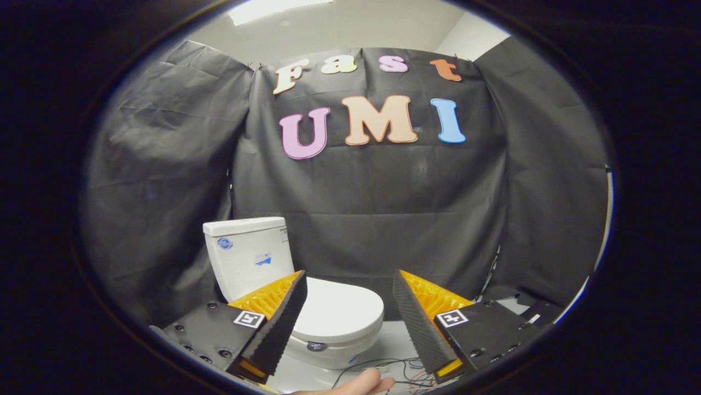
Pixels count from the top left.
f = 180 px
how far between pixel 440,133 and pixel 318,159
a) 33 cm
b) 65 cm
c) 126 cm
b) 65 cm
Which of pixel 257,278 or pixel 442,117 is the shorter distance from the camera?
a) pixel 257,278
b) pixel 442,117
a) pixel 257,278
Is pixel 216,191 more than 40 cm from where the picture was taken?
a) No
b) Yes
b) Yes
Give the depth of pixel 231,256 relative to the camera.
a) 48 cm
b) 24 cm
a) 48 cm
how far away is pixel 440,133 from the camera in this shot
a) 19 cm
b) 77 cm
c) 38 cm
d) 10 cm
b) 77 cm
